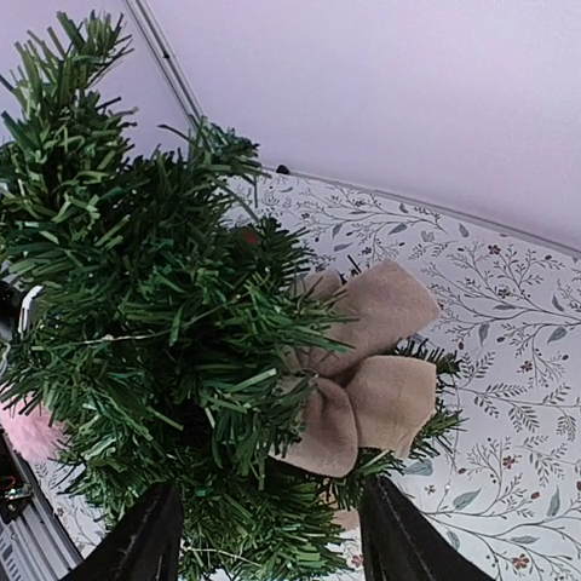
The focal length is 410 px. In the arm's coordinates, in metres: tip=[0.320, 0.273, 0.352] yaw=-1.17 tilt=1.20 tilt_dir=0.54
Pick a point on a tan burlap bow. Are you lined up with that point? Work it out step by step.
Tan burlap bow: pixel (373, 400)
Where the gripper would land if lowered vertically: (330, 532)
Offset right in the picture ≈ 0.025 m
Offset up in the picture ≈ 0.049 m
Picture right, in the arm's axes = (cos(yaw), sin(yaw)) = (cos(-1.17), sin(-1.17)) = (0.390, -0.921)
Picture up, in the arm's axes = (-sin(yaw), cos(yaw)) = (0.921, 0.390)
Move = offset right × picture right + offset up × picture up = 0.025 × (0.390, -0.921) + 0.049 × (0.921, 0.390) = (0.055, -0.004) m
New position = tip + move = (0.320, 0.273) + (0.055, -0.004) = (0.375, 0.269) m
Distance to move = √(0.055² + (-0.004)²) = 0.055 m
Lined up (within 0.02 m)? 0.055 ≥ 0.02, so no
